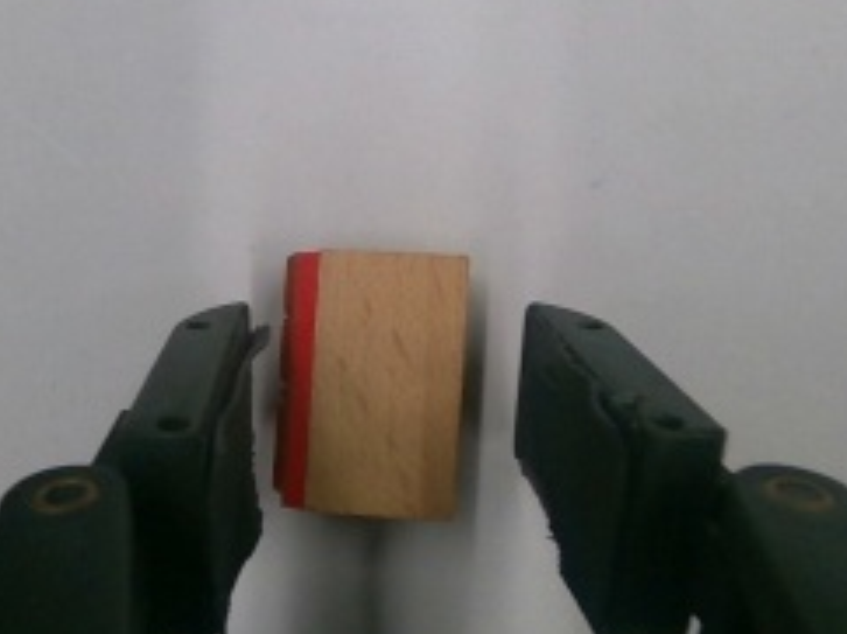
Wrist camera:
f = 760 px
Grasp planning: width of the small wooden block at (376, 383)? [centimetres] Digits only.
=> 2.4
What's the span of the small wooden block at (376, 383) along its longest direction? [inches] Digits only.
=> 1.4
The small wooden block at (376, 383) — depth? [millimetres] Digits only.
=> 102
